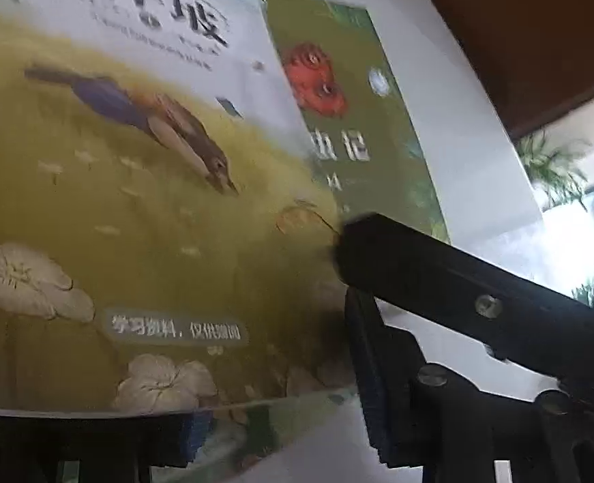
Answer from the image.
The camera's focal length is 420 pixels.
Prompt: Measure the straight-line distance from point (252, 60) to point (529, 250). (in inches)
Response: 11.7 in.

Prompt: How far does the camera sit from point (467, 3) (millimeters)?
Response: 370 mm.

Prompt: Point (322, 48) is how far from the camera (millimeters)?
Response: 252 mm.

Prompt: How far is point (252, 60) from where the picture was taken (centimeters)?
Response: 19.2 cm.

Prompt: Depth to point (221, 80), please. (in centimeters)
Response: 16.7 cm.

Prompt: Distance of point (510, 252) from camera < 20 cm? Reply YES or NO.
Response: NO.

